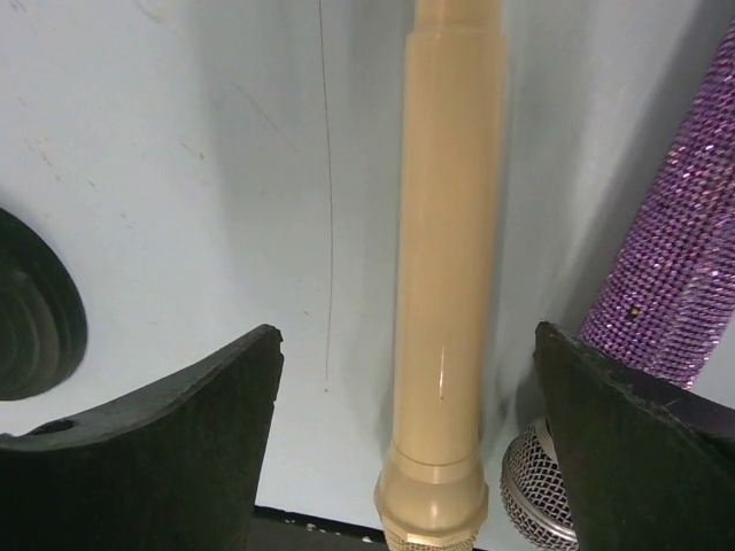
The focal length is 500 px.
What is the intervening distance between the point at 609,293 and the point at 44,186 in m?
0.24

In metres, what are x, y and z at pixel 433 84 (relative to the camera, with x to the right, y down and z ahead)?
(0.020, -0.057, 0.145)

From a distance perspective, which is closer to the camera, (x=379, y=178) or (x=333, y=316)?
(x=379, y=178)

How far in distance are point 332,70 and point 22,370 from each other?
0.725 ft

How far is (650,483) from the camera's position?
0.08m

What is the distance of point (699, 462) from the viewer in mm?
62

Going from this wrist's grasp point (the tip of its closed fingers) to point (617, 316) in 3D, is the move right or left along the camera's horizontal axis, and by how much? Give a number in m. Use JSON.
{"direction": "right", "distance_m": 0.068}

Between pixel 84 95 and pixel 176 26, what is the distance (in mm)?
52

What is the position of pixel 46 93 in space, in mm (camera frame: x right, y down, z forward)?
(-130, -74, 212)

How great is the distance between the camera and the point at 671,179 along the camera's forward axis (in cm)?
14.1

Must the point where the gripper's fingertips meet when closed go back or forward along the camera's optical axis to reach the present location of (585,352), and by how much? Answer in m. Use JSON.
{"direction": "back", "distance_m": 0.037}

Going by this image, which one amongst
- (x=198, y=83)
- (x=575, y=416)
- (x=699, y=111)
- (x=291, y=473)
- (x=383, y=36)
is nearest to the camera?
(x=575, y=416)

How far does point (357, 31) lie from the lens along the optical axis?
171 millimetres

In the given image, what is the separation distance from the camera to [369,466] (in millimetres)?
248

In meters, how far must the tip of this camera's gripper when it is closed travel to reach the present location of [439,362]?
0.03

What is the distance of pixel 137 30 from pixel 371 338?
0.493ft

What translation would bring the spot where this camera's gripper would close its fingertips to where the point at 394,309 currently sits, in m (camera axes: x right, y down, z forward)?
(-0.001, -0.003, 0.060)

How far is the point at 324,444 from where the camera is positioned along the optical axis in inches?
9.83

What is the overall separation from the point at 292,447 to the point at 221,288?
0.298 feet

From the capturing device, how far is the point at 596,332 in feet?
0.53

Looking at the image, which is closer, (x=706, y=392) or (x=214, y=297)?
(x=706, y=392)

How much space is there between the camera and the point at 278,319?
227 mm

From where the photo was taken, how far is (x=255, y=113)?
19.2 cm

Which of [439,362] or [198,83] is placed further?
[198,83]

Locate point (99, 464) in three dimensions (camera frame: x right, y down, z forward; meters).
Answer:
(-0.033, 0.023, 0.063)

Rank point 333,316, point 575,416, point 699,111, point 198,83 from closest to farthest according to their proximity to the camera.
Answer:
point 575,416
point 699,111
point 198,83
point 333,316

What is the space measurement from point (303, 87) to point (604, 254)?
0.417ft
